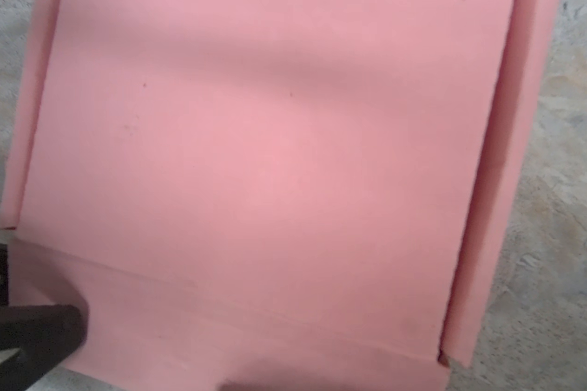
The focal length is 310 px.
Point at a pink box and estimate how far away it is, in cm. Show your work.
Pixel: (278, 99)
Edge pixels: (15, 125), (504, 231)
Size in pixels = sqrt((504 - 15)^2 + (231 - 125)^2) = 500 px
Actual size: about 16.2 cm
Depth = focal length * actual size / size in pixels = 310 * 16.2 / 500 = 10.0 cm
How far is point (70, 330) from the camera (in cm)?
10.2
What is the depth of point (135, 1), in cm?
10.1
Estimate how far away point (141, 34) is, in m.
0.101
